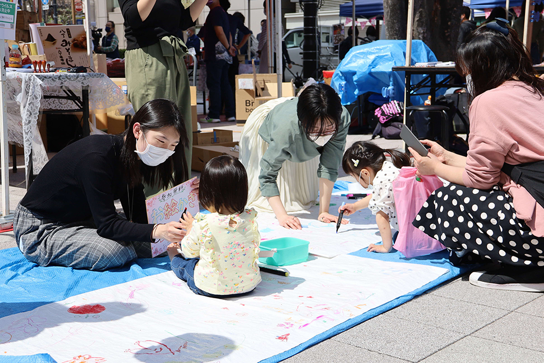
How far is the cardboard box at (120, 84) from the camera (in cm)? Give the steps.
Edge pixels: (110, 78), (126, 94)
Physical span: about 24.6 cm
Apparent span = sqrt((126 - 110)^2 + (94 - 78)^2) = 23 px
Focal length: about 560 px
Depth = focal length * physical span / apparent span = 560 * 24.6 / 23 = 599.0 cm
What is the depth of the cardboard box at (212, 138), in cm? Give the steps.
Edge pixels: (192, 138), (232, 134)
Physical span: about 40.4 cm
Apparent span = sqrt((232 - 192)^2 + (138 - 134)^2) = 40 px
Depth = focal length * physical span / apparent span = 560 * 40.4 / 40 = 565.6 cm
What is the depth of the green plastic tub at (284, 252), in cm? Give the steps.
Edge pixels: (259, 247), (308, 247)
Physical span: about 24.9 cm
Apparent span = 308 - 259 = 49 px
Depth = focal length * physical span / apparent span = 560 * 24.9 / 49 = 284.6 cm
